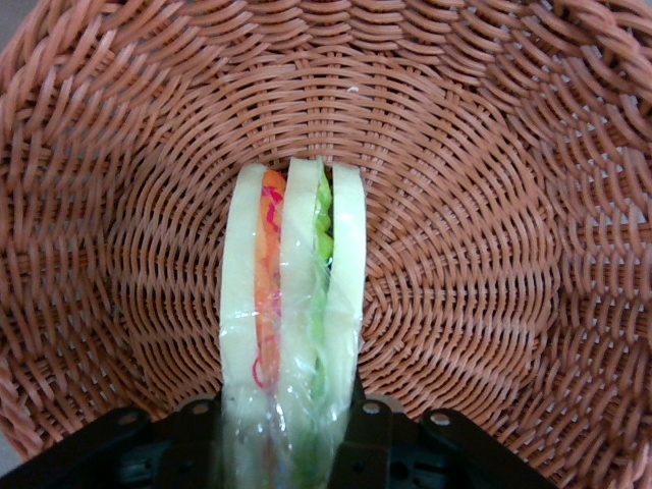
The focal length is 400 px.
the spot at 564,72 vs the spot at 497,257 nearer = spot at 564,72
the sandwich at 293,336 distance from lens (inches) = 5.0
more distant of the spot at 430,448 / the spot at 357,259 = spot at 357,259
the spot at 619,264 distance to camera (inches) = 6.3
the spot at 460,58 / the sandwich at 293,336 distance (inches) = 4.9
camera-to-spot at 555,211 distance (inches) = 6.9
